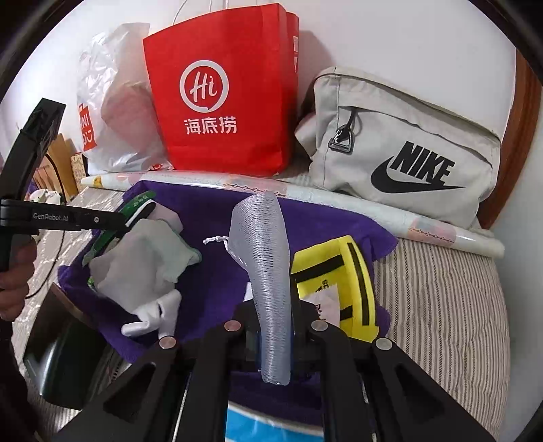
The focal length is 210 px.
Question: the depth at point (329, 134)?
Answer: The range from the camera to point (329, 134) is 25.3 cm.

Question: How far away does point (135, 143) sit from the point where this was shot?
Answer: Seen from the camera, point (135, 143) lies at a depth of 30.4 cm.

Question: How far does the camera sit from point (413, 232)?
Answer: The camera depth at point (413, 232) is 22.8 cm.

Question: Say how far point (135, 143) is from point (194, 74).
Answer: The Euclidean distance from point (135, 143) to point (194, 74) measures 18.0 cm.

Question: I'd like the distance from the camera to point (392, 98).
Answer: Measured from the camera, point (392, 98) is 19.8 cm away.

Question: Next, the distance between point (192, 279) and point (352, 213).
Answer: distance from point (192, 279) to point (352, 213) is roughly 19.0 cm

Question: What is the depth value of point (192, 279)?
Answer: The camera sees point (192, 279) at a depth of 20.7 cm.

